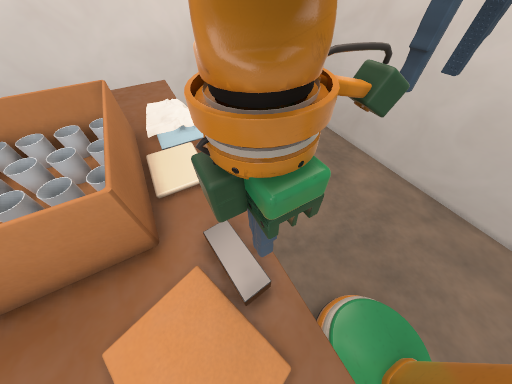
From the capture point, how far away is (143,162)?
0.523 metres

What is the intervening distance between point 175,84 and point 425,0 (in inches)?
73.71

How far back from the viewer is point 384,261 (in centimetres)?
111.1

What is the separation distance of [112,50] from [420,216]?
8.404 feet

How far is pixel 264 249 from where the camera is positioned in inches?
8.03

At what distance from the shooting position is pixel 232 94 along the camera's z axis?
0.073 m

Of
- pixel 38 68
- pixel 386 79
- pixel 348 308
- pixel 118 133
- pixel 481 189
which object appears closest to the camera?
pixel 386 79

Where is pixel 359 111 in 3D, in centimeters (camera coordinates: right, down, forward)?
(89.6, -69.7, 165.7)

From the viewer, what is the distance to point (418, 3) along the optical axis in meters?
1.092

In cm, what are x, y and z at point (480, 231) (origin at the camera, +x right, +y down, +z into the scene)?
(143.5, 25.3, 122.4)

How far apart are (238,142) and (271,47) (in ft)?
0.105

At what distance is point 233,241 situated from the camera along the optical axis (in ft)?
1.098

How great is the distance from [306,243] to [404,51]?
138.1cm

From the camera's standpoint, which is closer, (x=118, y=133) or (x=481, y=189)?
(x=118, y=133)

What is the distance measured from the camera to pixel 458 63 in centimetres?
22.4

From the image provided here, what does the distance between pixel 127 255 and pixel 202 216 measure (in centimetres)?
14.5

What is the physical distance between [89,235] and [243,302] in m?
0.244

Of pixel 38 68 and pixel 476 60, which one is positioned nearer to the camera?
pixel 476 60

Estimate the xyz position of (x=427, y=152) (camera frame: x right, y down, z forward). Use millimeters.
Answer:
(1189, -274, 1326)

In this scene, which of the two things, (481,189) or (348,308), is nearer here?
(348,308)

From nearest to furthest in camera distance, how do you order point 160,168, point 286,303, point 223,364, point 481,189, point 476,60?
point 223,364, point 286,303, point 160,168, point 476,60, point 481,189

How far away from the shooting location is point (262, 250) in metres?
0.204

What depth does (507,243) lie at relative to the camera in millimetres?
1140
